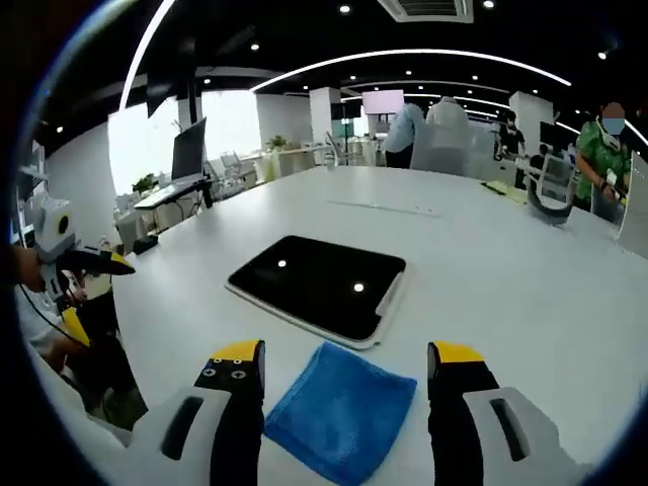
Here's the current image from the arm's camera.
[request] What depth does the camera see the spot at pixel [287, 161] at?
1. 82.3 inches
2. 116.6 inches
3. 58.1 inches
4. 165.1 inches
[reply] 4
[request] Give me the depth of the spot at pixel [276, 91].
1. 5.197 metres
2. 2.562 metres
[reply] 1
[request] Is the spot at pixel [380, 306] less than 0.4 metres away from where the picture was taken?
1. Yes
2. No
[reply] 1
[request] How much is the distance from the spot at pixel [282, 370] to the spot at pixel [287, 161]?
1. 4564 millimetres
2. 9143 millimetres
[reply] 1
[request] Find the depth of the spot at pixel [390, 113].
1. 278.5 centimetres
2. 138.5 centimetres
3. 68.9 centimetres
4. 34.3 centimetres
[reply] 1
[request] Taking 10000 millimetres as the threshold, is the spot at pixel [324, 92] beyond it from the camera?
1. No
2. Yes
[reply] 1
